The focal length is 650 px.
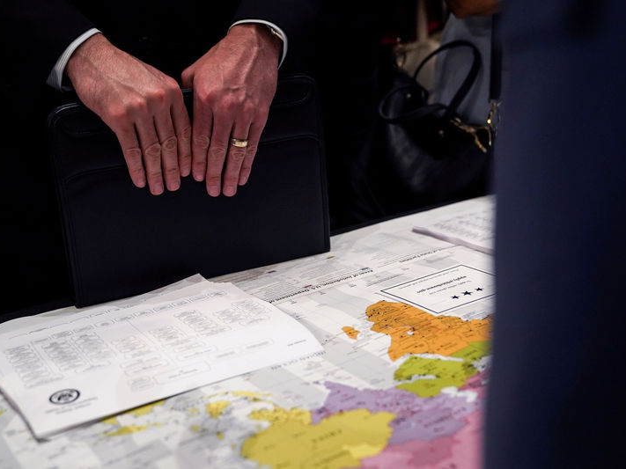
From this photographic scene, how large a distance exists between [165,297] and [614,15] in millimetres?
700

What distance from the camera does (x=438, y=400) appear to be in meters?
0.60

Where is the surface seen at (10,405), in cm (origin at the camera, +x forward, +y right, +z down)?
(64, -30, 17)

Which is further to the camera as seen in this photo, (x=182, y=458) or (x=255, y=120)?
(x=255, y=120)

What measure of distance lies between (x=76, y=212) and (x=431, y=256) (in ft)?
1.71

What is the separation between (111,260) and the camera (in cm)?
90

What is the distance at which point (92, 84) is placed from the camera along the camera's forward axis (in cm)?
87

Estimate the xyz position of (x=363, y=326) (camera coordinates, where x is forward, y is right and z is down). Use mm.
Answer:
(776, 60, 109)

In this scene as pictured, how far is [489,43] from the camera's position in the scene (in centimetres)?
148

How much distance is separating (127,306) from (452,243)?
516 mm

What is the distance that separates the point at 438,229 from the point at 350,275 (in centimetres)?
23

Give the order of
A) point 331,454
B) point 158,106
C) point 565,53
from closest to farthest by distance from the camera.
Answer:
1. point 565,53
2. point 331,454
3. point 158,106

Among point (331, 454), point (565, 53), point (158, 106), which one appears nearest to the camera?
point (565, 53)

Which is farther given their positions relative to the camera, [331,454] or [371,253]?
[371,253]

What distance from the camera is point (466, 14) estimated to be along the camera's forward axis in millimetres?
1435

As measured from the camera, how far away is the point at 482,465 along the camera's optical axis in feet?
1.19

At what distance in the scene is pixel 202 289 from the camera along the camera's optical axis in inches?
35.3

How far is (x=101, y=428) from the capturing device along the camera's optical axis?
593 millimetres

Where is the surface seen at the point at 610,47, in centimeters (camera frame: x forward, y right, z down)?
(29, 13, -8)

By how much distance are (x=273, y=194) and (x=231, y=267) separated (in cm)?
13

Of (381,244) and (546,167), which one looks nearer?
(546,167)

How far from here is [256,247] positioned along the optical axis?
3.31 ft

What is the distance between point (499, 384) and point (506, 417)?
0.7 inches
